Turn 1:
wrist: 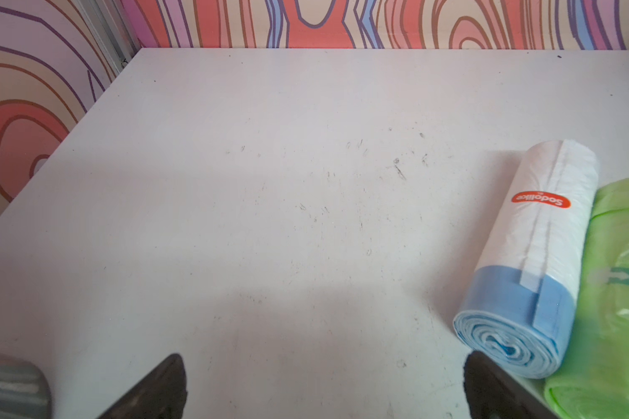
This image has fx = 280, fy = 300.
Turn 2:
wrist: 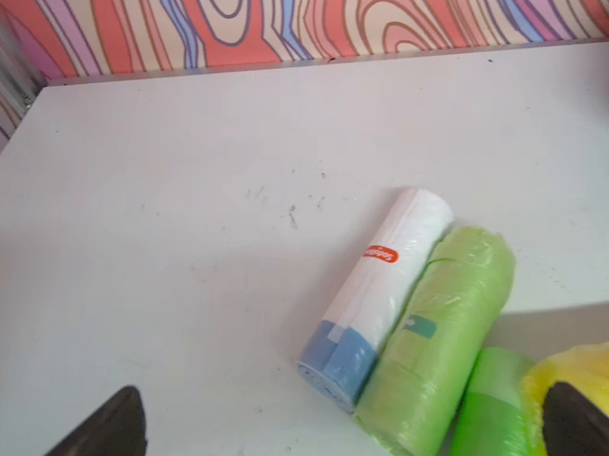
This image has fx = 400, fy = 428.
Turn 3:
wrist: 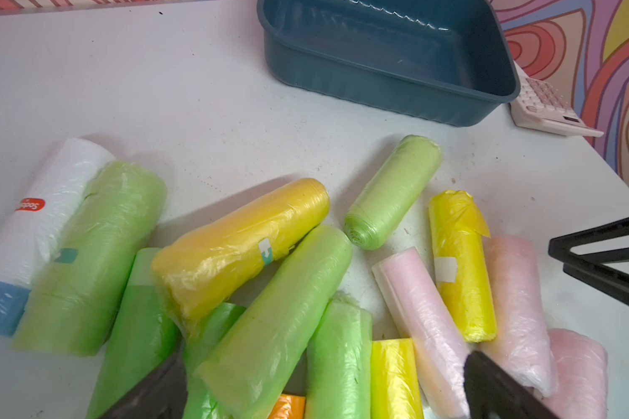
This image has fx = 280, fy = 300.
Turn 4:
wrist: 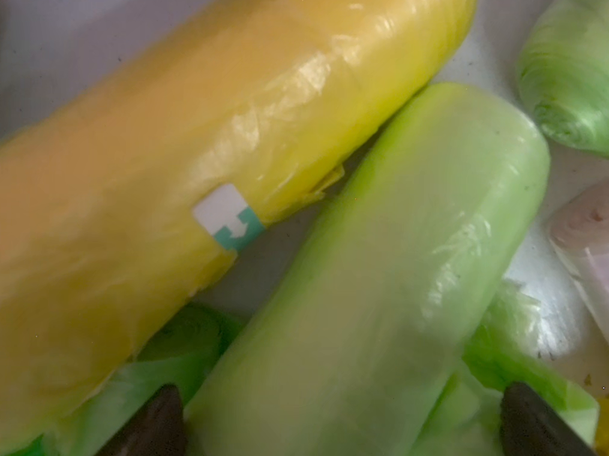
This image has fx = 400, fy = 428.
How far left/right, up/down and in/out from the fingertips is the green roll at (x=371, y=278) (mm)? 7 millimeters to the right, then 26 millimeters up, then 13 millimeters forward
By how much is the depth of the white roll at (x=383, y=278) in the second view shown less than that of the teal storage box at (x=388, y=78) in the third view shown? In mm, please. 81 millimeters
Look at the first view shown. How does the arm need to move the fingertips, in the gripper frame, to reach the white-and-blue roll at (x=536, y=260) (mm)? 105 millimeters to the right, then 5 millimeters up, then 51 millimeters forward
